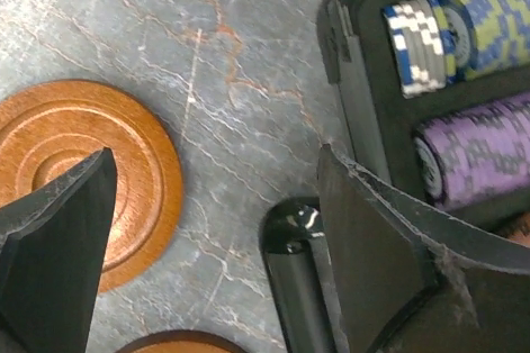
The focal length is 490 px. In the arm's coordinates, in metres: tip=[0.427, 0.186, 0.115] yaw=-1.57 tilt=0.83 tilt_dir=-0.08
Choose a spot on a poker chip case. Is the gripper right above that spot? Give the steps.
Poker chip case: at (524, 92)
Going straight down, the gripper lands at: (199, 125)
Error right in the picture ~ 0.139 m
Error up in the picture ~ 0.020 m
Picture right, in the arm's axes = (cos(yaw), sin(yaw)) = (cos(-1.57), sin(-1.57)) = (0.001, -1.000)
Picture up, in the arm's axes = (-sin(yaw), cos(yaw)) = (1.000, 0.001)
Move = error right * picture right + error up * picture up = 0.139 * (0.001, -1.000) + 0.020 * (1.000, 0.001) = (0.020, -0.139) m
New position = tip + move = (0.427, 0.186) + (0.020, -0.139) = (0.447, 0.047) m
Distance to move = sqrt(0.020**2 + (-0.139)**2) = 0.140 m
Lined up (within 0.02 m)? 0.140 >= 0.02, so no
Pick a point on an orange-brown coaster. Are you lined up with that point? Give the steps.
Orange-brown coaster: at (42, 150)
Going straight down, the gripper lands at: (199, 125)
Error right in the picture ~ -0.078 m
Error up in the picture ~ -0.011 m
Picture right, in the arm's axes = (cos(yaw), sin(yaw)) = (cos(-1.57), sin(-1.57)) = (0.001, -1.000)
Picture up, in the arm's axes = (-sin(yaw), cos(yaw)) = (1.000, 0.001)
Move = error right * picture right + error up * picture up = -0.078 * (0.001, -1.000) + (-0.011) * (1.000, 0.001) = (-0.011, 0.078) m
New position = tip + move = (0.427, 0.186) + (-0.011, 0.078) = (0.416, 0.264) m
Distance to move = sqrt((-0.011)**2 + 0.078**2) = 0.079 m
Lined up (within 0.02 m)? 0.079 >= 0.02, so no
